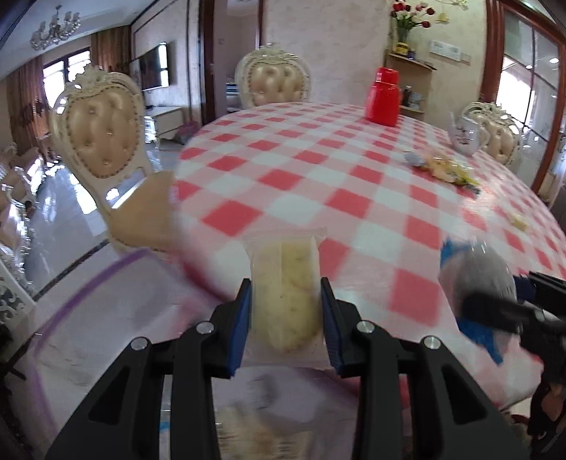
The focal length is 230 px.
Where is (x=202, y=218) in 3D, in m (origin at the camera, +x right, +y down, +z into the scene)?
(-0.099, -0.014, 0.266)

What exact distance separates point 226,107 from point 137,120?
207.0 centimetres

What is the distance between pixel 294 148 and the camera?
460 millimetres

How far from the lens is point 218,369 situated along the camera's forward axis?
6.5cm

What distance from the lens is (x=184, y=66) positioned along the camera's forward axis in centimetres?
213.4

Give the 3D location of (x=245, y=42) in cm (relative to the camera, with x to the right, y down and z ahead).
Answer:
(-50.0, -244.7, 218.2)

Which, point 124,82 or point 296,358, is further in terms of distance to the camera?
point 124,82

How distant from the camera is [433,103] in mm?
1225

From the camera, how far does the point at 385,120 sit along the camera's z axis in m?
0.726

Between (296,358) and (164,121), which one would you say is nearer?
(296,358)

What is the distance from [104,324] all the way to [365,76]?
1686 millimetres

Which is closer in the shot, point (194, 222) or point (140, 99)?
point (194, 222)

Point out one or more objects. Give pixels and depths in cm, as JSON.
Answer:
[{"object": "white teapot", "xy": [465, 133], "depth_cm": 57.6}, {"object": "round table", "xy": [324, 160], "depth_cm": 41.2}, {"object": "pale yellow cake", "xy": [286, 282], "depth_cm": 11.8}, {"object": "red jug", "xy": [384, 98], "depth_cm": 67.8}]

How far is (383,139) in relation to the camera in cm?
57.8

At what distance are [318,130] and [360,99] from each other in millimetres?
1049

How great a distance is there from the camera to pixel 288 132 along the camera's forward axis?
550mm

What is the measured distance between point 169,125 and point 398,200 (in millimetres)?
3025

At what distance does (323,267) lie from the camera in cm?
21.7
